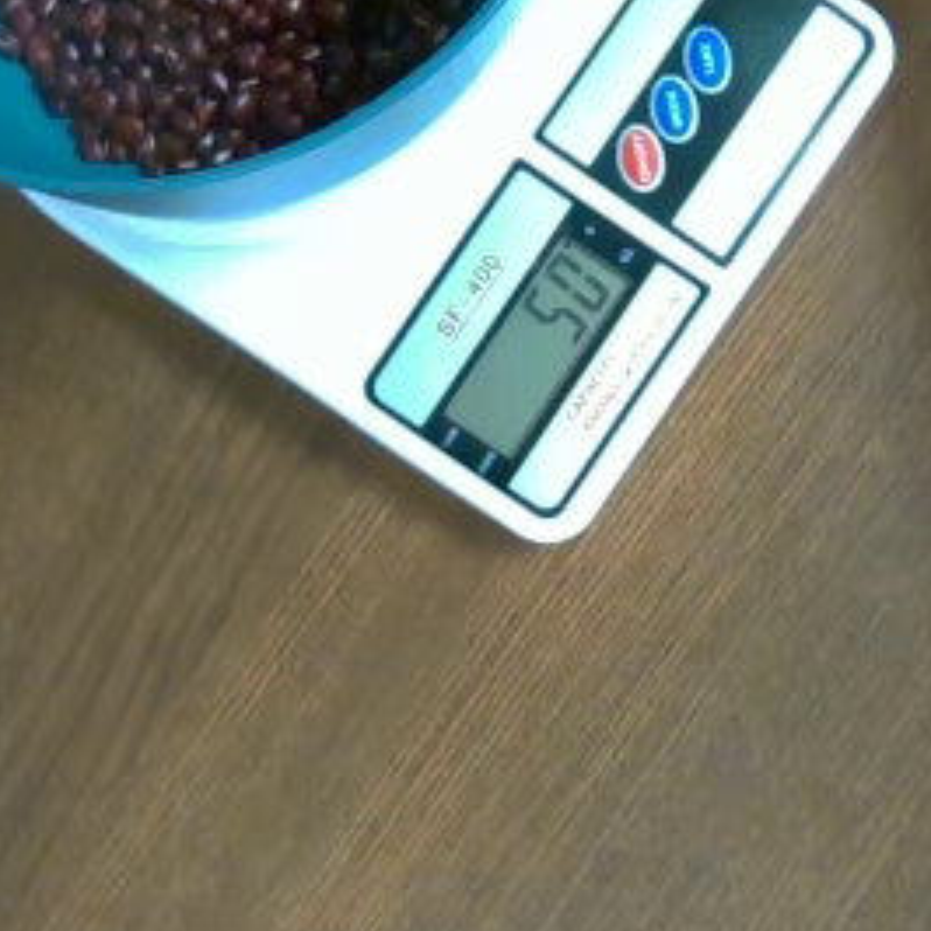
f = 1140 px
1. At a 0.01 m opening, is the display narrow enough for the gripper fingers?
no
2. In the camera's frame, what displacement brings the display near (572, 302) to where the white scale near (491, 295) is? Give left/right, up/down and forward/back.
0.019 m left, then 0.002 m up, then 0.000 m back
